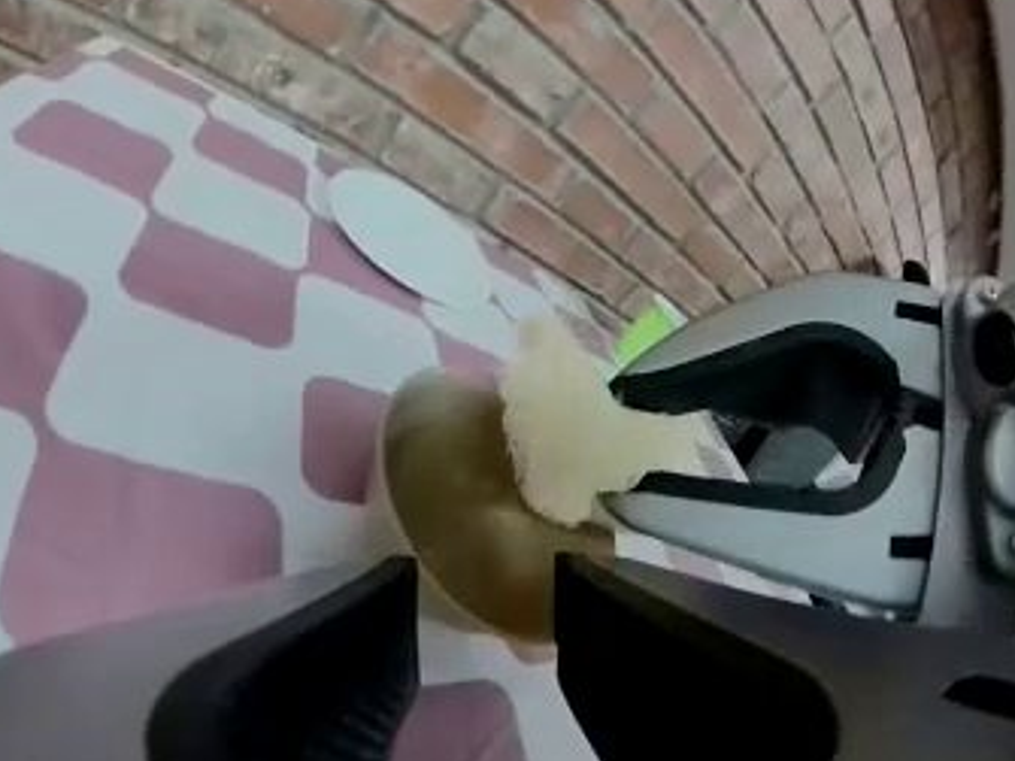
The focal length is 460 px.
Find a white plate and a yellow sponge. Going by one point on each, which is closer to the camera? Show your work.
White plate: pixel (404, 231), depth ≈ 37.0 cm
Yellow sponge: pixel (577, 447), depth ≈ 14.0 cm
Depths: 14.0 < 37.0
Closer: yellow sponge
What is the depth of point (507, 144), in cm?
43.3
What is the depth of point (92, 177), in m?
0.185
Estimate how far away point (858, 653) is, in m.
0.040
